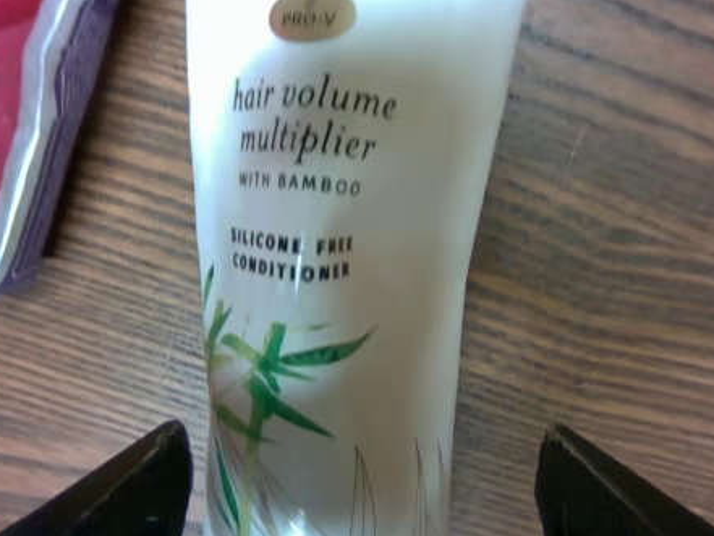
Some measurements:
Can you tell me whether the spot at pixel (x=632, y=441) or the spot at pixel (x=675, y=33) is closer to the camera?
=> the spot at pixel (x=675, y=33)
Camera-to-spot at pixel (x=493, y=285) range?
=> about 11.7 cm
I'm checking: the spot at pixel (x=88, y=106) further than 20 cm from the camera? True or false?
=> false
